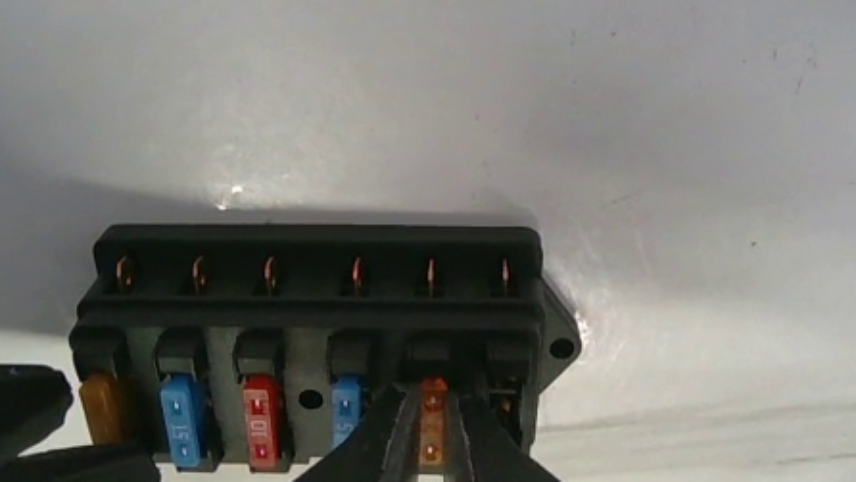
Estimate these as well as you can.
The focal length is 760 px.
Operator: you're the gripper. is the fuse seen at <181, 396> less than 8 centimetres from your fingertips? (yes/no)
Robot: Yes.
